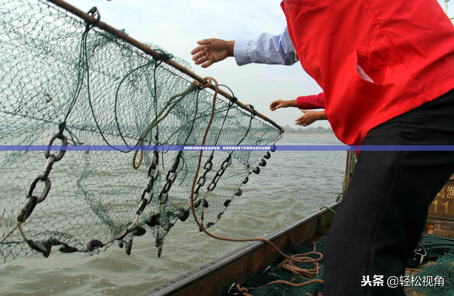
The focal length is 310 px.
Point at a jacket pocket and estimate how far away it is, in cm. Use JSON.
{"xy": [369, 72], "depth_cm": 96.6}
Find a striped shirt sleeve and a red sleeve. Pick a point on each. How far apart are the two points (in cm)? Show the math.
Striped shirt sleeve: pixel (266, 50), depth ≈ 144.2 cm
Red sleeve: pixel (311, 102), depth ≈ 198.6 cm
Gap in the image plane ≈ 38.6 cm
Depth gap = 198.6 - 144.2 = 54.4 cm
Straight-line distance = sqrt(gap in the image plane^2 + depth gap^2) = sqrt(38.6^2 + 54.4^2) = 66.7 cm
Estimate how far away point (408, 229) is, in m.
0.892
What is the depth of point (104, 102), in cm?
156.0
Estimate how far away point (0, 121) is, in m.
1.364
